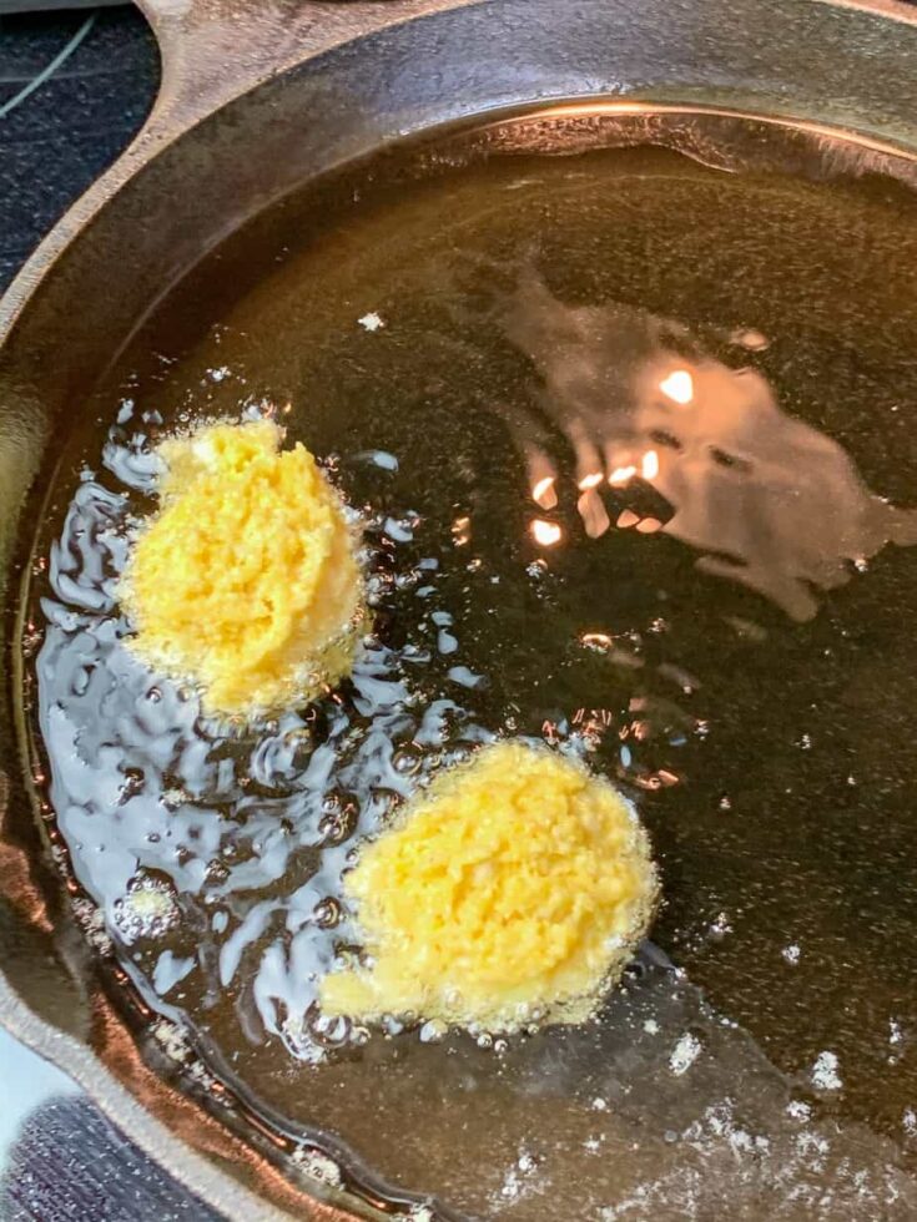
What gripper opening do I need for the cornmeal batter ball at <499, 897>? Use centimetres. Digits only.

4.9

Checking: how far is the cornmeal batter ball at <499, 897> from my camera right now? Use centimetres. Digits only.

29.3

